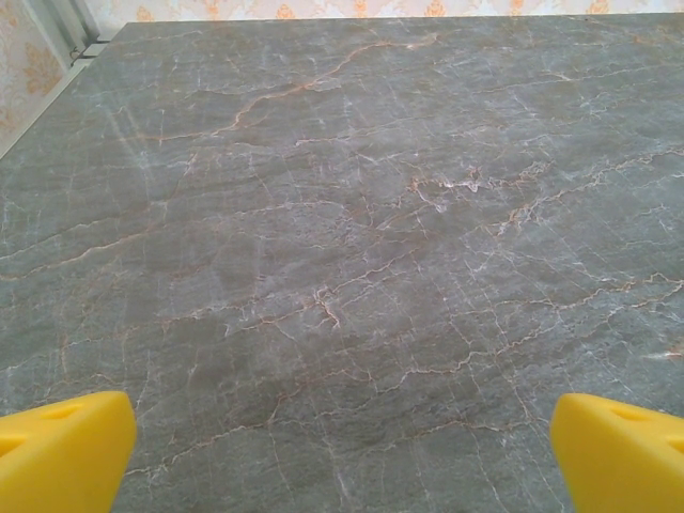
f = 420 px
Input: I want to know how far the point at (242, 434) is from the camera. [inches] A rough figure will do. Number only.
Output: 6
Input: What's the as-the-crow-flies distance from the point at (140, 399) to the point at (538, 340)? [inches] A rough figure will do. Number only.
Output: 7
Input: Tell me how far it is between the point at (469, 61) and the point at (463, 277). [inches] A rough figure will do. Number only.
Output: 8
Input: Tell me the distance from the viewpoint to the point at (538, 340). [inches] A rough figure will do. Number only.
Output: 7
